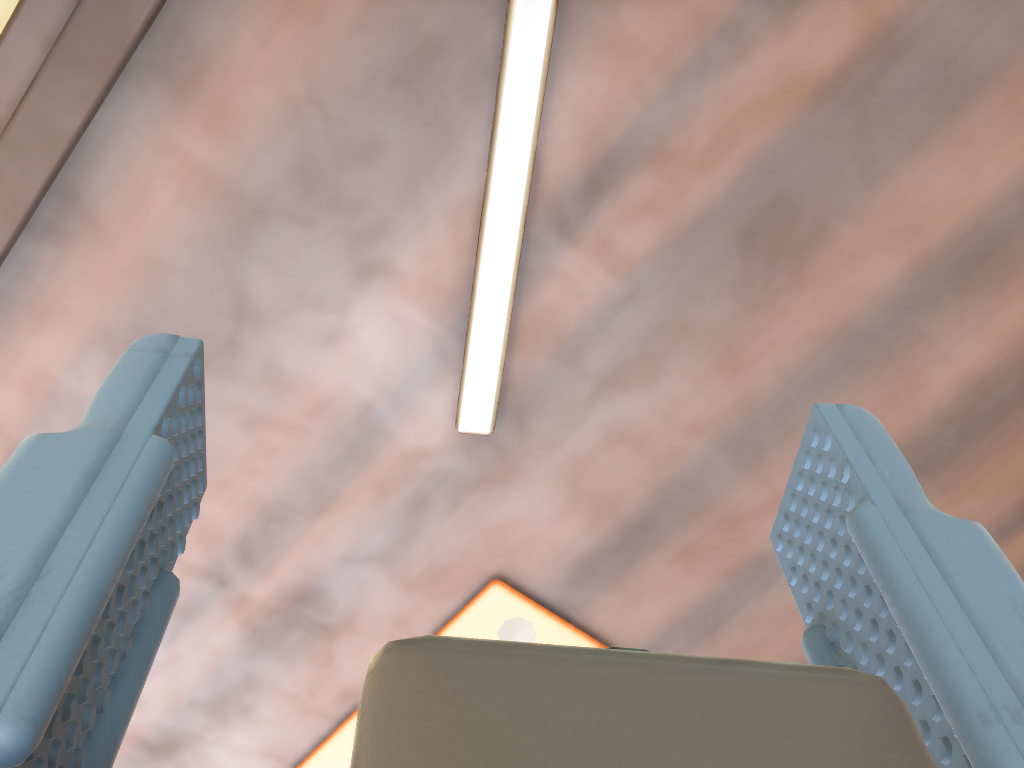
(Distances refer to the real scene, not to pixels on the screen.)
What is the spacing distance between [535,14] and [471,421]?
0.114m

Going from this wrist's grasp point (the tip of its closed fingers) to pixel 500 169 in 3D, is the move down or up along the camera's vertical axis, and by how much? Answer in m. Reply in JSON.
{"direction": "up", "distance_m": 0.065}

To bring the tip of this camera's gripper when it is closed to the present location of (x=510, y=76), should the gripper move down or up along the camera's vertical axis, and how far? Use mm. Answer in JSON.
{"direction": "up", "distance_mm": 85}

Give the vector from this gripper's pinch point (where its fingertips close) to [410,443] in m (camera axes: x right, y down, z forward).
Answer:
(-0.030, 0.008, 0.138)

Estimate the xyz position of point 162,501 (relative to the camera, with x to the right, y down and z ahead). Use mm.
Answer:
(-47, 16, 131)

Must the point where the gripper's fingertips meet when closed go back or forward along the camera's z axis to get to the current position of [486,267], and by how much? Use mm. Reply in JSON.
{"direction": "forward", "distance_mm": 105}

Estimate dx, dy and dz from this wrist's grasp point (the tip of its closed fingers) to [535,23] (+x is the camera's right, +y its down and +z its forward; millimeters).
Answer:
(7, -96, 74)

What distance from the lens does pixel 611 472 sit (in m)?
0.303

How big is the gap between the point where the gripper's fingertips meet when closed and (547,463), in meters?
0.144

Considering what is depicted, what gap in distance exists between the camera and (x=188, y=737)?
35.6 centimetres

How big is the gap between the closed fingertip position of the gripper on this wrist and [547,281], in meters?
0.120

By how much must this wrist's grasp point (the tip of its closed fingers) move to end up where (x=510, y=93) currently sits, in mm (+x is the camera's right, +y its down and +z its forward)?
(1, -81, 82)

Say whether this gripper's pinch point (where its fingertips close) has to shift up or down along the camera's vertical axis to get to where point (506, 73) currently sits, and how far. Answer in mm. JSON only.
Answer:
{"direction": "up", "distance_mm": 85}

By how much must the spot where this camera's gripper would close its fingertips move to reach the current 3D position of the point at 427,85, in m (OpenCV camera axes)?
(-0.020, -0.084, 0.086)

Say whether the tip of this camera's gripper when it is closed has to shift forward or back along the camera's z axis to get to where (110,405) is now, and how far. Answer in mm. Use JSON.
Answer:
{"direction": "back", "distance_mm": 31}

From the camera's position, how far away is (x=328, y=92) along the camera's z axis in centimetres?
24.4

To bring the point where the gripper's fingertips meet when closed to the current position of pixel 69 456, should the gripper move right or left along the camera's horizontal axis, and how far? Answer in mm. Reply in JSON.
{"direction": "left", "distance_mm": 51}

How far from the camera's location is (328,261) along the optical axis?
0.873 feet
